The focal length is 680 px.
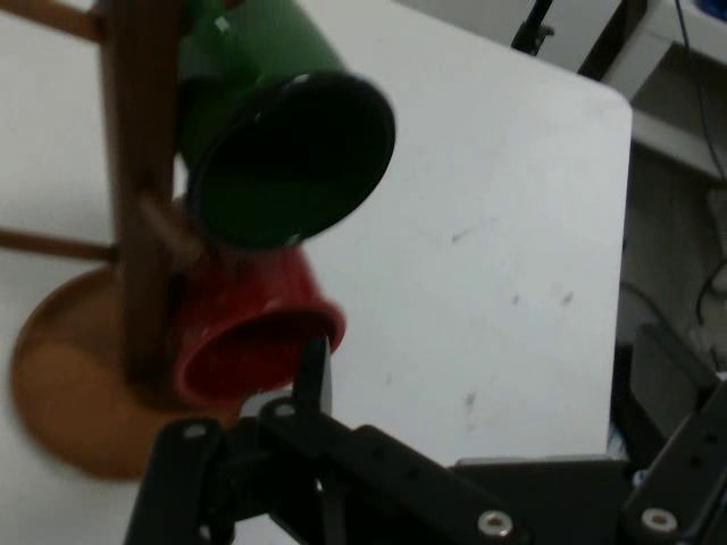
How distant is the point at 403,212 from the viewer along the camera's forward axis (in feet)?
1.901

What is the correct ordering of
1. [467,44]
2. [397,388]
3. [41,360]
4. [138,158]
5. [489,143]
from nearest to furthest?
[138,158] → [41,360] → [397,388] → [489,143] → [467,44]

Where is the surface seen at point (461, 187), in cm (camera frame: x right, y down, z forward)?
(8.7, -7.5, 61.3)

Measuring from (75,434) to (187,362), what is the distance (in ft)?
0.321

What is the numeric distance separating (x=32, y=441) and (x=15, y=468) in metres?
0.017

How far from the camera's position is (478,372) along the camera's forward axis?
515 millimetres

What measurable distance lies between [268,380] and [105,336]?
110 mm

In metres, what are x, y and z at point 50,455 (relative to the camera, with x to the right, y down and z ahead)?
(-0.183, 0.108, 0.404)

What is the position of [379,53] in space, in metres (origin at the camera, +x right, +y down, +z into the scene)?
(0.016, -0.216, 0.682)

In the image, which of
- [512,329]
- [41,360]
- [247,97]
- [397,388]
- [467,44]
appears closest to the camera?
[247,97]

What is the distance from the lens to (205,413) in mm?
428

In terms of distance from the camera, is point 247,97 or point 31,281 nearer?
point 247,97

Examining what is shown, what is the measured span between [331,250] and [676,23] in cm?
86.2

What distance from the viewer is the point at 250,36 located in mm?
252

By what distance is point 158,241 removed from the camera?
322mm

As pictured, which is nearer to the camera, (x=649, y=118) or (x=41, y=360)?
(x=41, y=360)

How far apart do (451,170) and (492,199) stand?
4.5 cm

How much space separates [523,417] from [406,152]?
25.5 cm

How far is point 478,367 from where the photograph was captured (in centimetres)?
51.8

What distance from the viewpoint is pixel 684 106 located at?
143.0 centimetres

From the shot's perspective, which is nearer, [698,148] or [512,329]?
[512,329]

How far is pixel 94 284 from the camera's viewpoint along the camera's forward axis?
450 millimetres

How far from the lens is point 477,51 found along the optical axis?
28.55 inches
